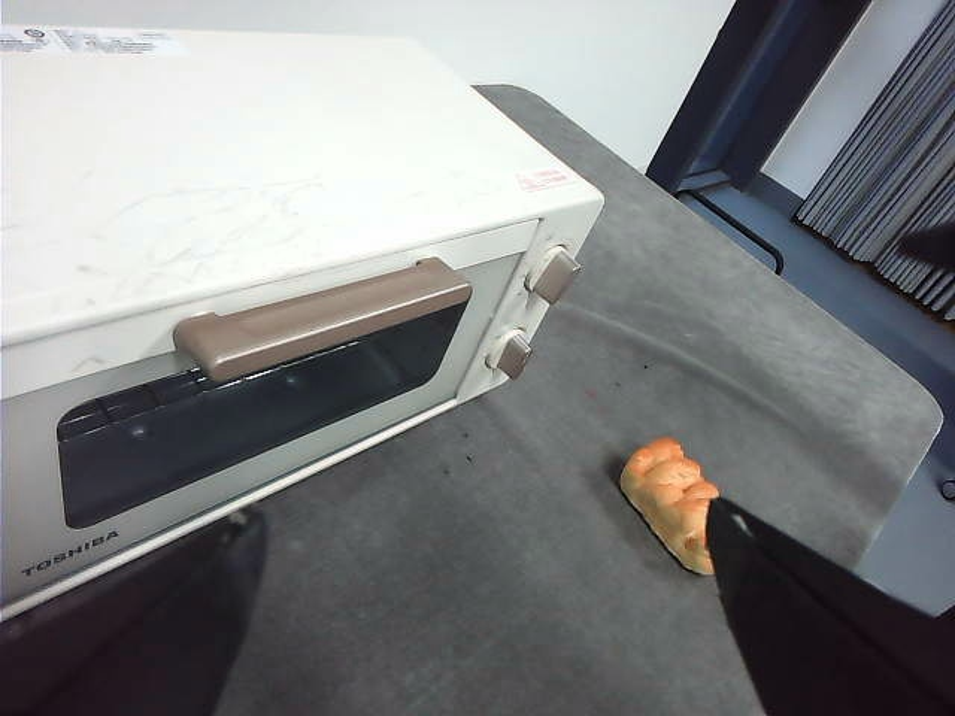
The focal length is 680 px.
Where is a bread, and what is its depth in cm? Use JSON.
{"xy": [675, 501], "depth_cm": 50.3}
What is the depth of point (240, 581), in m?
0.110
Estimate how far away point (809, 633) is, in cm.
8.7
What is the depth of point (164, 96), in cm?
33.3
